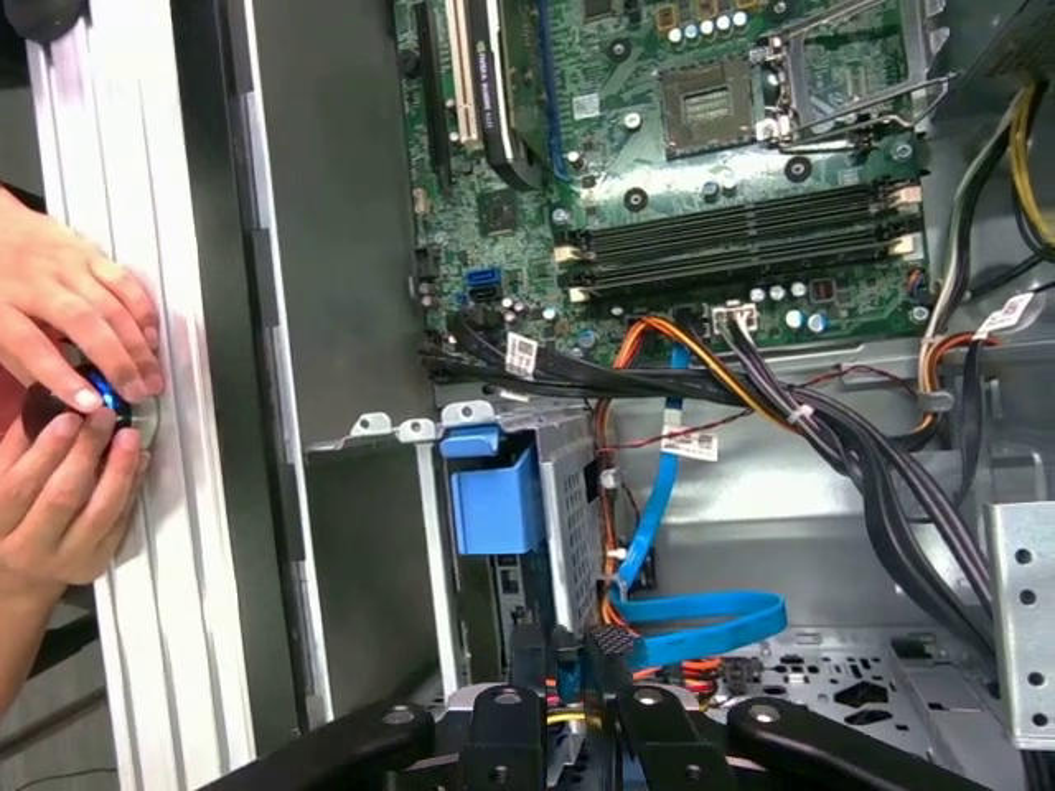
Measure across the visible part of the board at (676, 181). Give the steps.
Physical size ≈ 24.5 cm
Endpoints: (412, 181), (917, 181)
Size in the image = 917 - 412 = 505 px
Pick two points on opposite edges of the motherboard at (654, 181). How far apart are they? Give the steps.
Physical size ≈ 24.6 cm
Endpoints: (412, 181), (919, 181)
Size in the image = 919 - 412 = 507 px
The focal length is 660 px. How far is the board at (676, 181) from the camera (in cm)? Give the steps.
Depth = focal length * physical size / size in the image = 660 * 24.5 / 505 = 32.0 cm
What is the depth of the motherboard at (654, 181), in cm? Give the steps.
Depth = focal length * physical size / size in the image = 660 * 24.6 / 507 = 32.0 cm
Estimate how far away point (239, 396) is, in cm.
20.9
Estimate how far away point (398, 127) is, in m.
0.355
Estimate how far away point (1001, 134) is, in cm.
26.8
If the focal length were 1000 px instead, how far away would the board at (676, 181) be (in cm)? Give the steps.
Depth = focal length * physical size / size in the image = 1000 * 24.5 / 505 = 48.5 cm
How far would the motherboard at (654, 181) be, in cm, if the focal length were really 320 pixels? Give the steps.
Depth = focal length * physical size / size in the image = 320 * 24.6 / 507 = 15.5 cm
